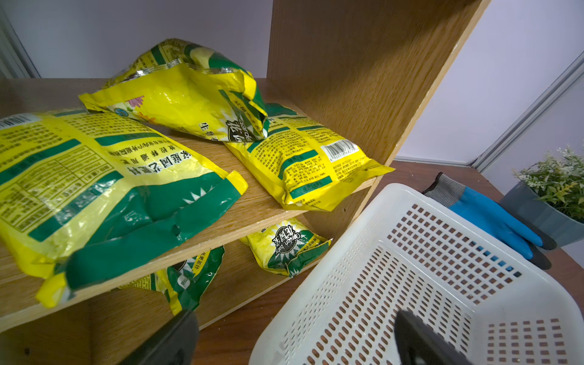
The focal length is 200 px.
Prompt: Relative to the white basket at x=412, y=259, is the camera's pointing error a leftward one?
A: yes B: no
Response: A

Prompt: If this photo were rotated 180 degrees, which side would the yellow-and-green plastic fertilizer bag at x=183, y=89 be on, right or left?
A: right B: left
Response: A

